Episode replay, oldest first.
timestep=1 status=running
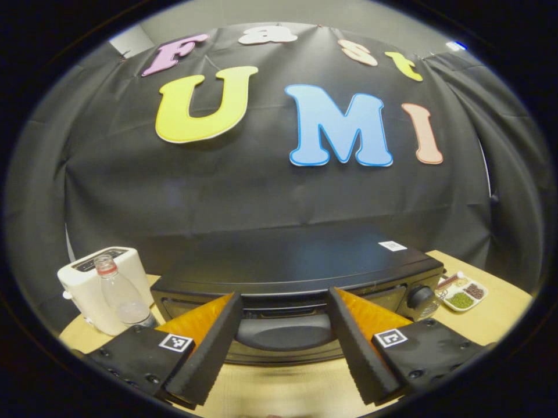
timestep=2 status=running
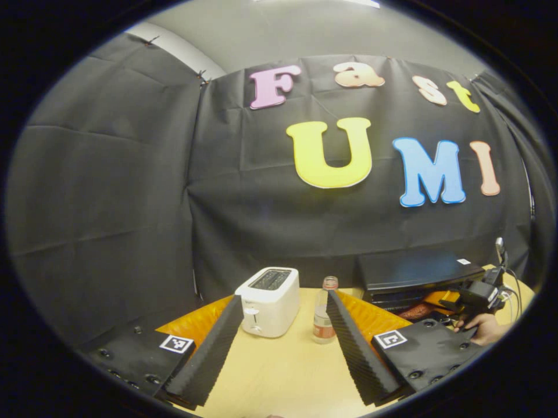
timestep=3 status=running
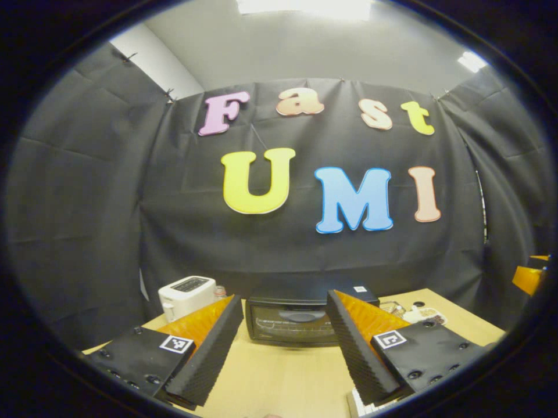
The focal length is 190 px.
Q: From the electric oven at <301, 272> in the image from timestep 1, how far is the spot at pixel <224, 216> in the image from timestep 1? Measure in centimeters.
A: ~35.1 centimetres
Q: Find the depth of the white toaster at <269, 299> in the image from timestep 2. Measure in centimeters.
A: ~39.1 centimetres
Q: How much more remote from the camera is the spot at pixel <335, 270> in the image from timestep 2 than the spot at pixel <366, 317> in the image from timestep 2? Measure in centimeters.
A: ~60.4 centimetres
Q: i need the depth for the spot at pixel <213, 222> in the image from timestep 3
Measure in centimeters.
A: ~83.4 centimetres
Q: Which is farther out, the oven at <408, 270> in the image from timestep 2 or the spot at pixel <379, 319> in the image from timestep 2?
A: The oven at <408, 270> in the image from timestep 2
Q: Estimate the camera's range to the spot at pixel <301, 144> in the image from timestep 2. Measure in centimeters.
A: ~72.6 centimetres
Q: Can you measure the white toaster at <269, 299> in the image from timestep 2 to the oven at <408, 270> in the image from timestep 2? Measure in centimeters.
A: ~37.6 centimetres
